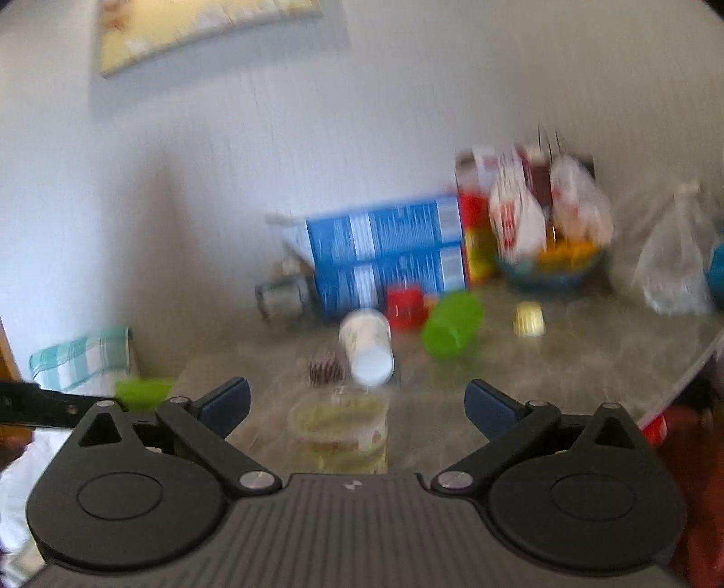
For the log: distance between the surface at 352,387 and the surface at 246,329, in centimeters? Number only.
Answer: 43.3
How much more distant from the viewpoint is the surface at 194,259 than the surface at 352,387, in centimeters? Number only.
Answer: 45.0
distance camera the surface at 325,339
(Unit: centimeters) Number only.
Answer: 59.4
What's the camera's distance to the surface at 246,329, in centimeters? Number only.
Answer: 75.3
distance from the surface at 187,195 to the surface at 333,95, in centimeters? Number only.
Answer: 49.1
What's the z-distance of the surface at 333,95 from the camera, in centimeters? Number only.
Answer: 80.7
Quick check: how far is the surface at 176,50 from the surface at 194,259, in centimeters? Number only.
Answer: 65.2
